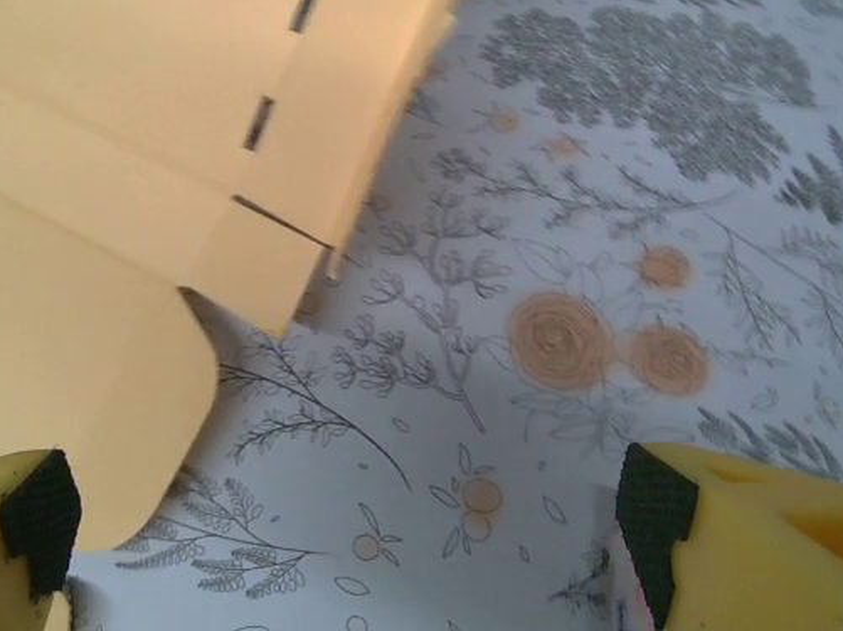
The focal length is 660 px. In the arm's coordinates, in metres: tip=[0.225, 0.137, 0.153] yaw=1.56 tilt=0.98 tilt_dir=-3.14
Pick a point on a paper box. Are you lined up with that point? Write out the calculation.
Paper box: at (125, 51)
Going straight down, the gripper lands at: (357, 559)
Offset right in the picture ≈ -0.078 m
Offset up in the picture ≈ 0.157 m
Picture right, in the arm's axes = (cos(yaw), sin(yaw)) = (cos(1.56), sin(1.56)) = (0.011, 1.000)
Picture up, in the arm's axes = (-sin(yaw), cos(yaw)) = (-1.000, 0.011)
Move = offset right × picture right + offset up × picture up = -0.078 × (0.011, 1.000) + 0.157 × (-1.000, 0.011) = (-0.158, -0.076) m
Goal = tip + move = (0.225, 0.137) + (-0.158, -0.076) = (0.067, 0.061) m
Length of the move = √((-0.158)² + (-0.076)²) = 0.175 m
Lined up (within 0.02 m)? 0.175 ≥ 0.02, so no
